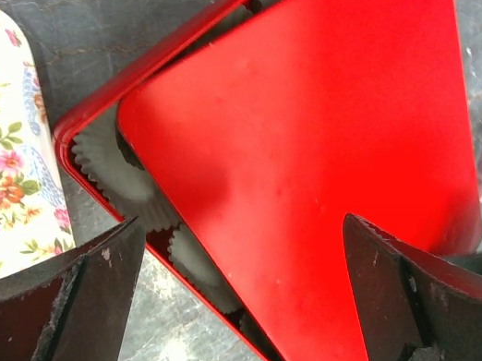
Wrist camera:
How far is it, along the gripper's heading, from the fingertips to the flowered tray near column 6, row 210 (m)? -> Roughly 0.024 metres
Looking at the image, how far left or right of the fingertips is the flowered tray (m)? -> Left by 0.121 metres
